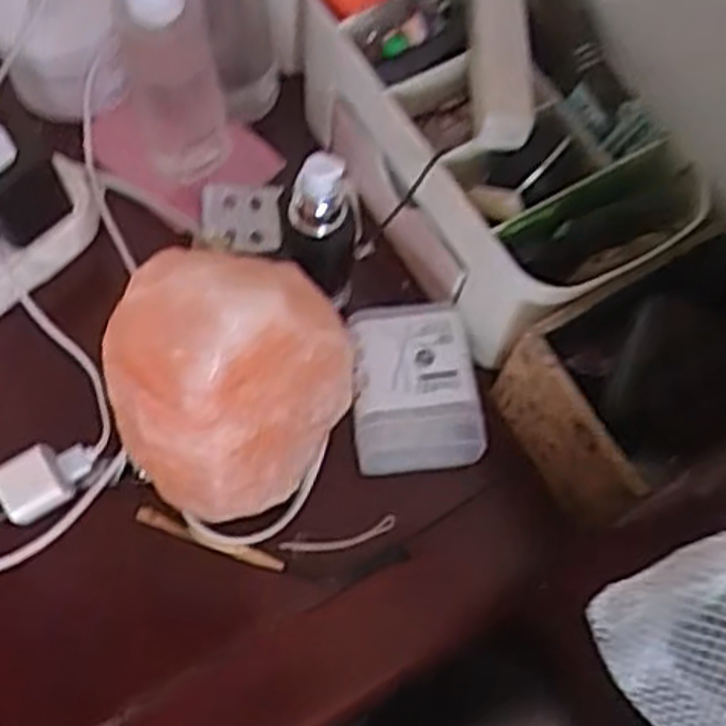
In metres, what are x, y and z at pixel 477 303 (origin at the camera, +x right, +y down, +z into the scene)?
(0.061, -0.031, 0.514)

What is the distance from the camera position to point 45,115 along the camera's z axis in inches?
23.86

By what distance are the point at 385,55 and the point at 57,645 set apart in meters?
0.34

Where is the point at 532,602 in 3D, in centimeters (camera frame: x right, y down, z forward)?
(9.0, 12.7, 50.7)

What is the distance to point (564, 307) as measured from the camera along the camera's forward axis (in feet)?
1.50

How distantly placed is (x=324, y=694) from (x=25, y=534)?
0.18 m

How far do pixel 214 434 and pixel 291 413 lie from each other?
0.151ft

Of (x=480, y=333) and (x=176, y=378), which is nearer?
(x=176, y=378)

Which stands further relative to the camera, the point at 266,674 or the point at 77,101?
the point at 77,101

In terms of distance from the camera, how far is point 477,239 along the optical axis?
1.573ft

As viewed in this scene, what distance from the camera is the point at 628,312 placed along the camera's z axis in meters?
0.46

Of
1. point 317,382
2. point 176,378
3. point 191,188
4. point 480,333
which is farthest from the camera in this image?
point 191,188

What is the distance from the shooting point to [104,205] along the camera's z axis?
56.8cm

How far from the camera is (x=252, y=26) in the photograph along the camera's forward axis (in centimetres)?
54.4

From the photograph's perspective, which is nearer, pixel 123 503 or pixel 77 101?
pixel 123 503

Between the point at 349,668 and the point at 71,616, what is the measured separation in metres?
0.15

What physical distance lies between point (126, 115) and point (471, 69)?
0.714 ft

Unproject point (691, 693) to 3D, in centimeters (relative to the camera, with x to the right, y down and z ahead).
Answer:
(9.8, 9.9, 28.5)

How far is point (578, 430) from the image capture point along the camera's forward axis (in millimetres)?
451

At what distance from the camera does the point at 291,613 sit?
0.50 meters

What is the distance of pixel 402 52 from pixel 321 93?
0.06 meters

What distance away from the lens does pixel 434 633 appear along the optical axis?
1.679 feet

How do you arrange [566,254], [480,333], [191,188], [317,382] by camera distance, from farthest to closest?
[191,188] → [480,333] → [566,254] → [317,382]
